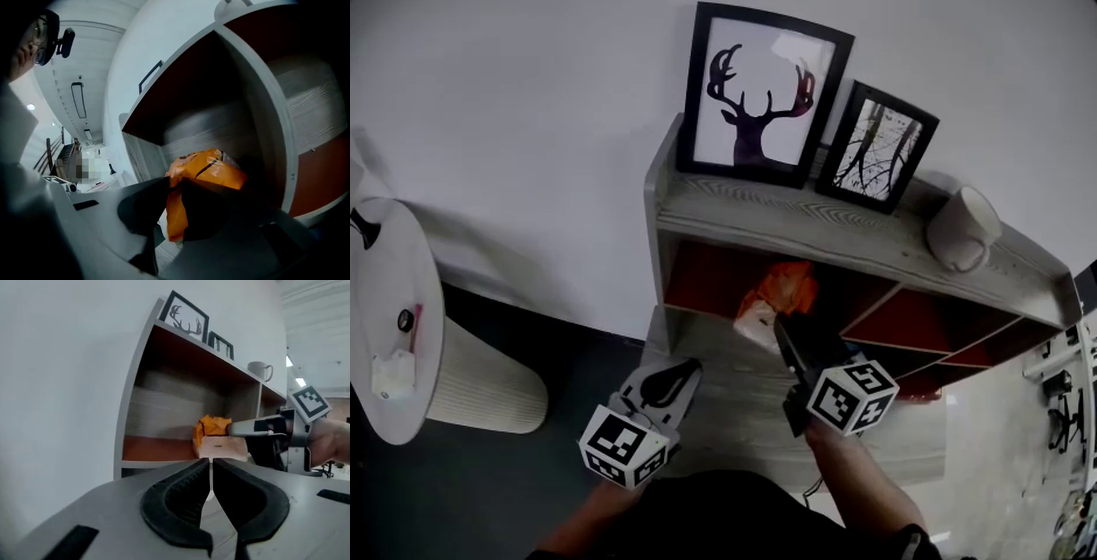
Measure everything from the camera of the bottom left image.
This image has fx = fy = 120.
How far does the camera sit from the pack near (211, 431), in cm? It's 23 centimetres away.
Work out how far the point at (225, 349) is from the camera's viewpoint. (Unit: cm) Close to 34 centimetres.
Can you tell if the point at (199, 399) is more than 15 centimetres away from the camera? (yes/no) yes
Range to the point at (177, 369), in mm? The point at (177, 369) sits about 310 millimetres away.
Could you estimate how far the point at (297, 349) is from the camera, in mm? 1326 millimetres.
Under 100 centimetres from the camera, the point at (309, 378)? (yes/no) no
